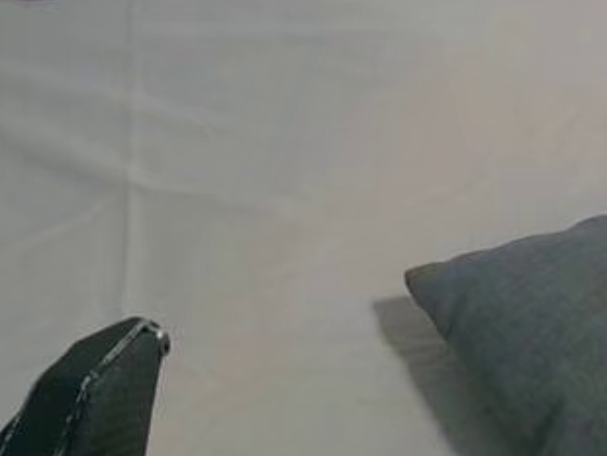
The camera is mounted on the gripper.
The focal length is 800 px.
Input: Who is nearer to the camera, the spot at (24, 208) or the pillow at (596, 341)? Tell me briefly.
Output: That's the pillow at (596, 341).
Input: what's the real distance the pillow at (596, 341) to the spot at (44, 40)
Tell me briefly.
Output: About 52.5 centimetres apart.
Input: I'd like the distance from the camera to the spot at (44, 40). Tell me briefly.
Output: Roughly 66.5 centimetres from the viewpoint.
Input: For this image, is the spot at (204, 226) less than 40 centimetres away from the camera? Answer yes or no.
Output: no
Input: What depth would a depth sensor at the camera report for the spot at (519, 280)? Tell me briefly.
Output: About 33.9 centimetres.
